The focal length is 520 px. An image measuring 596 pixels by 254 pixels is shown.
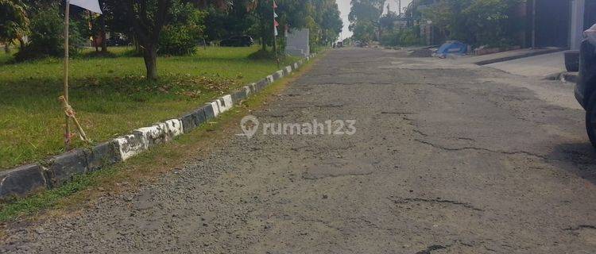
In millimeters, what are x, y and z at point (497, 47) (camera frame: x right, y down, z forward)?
(10469, -4183, 27047)

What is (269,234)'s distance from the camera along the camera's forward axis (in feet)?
11.0

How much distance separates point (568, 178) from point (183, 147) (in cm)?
401

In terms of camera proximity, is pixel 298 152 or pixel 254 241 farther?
pixel 298 152

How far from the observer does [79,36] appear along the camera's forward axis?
68.4 feet

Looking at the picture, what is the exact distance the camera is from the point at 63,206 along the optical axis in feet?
13.0

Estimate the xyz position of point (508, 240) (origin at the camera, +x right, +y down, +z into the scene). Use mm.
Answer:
(1305, 700, 3193)

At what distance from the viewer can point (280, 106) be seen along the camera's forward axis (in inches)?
369

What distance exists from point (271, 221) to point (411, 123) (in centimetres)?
397

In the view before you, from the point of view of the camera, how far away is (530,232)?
3303 mm

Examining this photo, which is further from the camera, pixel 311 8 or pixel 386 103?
pixel 311 8

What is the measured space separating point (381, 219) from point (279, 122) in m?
4.21

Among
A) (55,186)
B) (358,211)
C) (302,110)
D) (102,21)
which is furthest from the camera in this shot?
(102,21)

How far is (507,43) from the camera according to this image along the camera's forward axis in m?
27.2

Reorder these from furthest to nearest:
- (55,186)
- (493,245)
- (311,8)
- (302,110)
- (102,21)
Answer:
(311,8) > (102,21) > (302,110) > (55,186) > (493,245)

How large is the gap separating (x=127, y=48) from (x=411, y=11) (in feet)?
147

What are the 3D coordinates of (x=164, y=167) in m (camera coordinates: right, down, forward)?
(-1.31, 0.40, 5.10)

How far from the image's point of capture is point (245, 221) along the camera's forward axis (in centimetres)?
360

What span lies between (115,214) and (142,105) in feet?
14.3

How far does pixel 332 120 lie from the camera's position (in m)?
7.62

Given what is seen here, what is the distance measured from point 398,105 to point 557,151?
3.61 m

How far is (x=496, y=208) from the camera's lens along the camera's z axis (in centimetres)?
373

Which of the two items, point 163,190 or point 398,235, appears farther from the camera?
point 163,190
